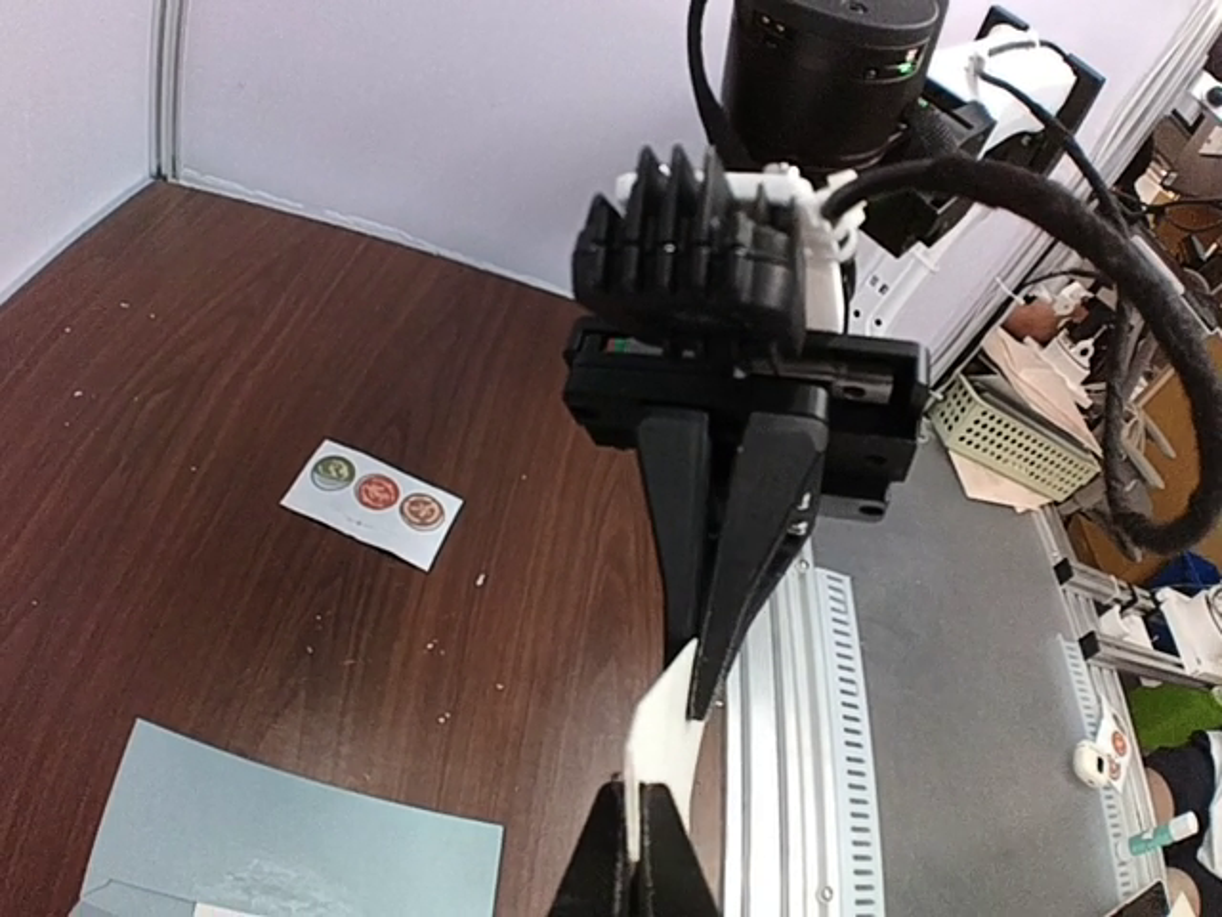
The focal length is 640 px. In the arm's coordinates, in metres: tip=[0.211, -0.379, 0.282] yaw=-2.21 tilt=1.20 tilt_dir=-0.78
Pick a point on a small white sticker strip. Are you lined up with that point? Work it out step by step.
Small white sticker strip: pixel (350, 491)
Spot straight below the gripper: (459, 910)
Offset right in the image ≈ -0.117 m
Offset up in the image ≈ 0.255 m
Image right, in the arm's axes = (cos(yaw), sin(yaw)) = (cos(-2.21), sin(-2.21)) = (-0.597, -0.803)
Image up, in the arm's axes = (-sin(yaw), cos(yaw)) = (0.803, -0.597)
Move = offset right * image right + offset up * image up = -0.117 * (-0.597, -0.803) + 0.255 * (0.803, -0.597) = (0.275, -0.058) m
Goal = tip + move = (0.211, -0.379) + (0.275, -0.058) = (0.486, -0.437) m
Length of the move = sqrt(0.275^2 + (-0.058)^2) = 0.281 m
Lined up (within 0.02 m)? 0.281 >= 0.02, so no
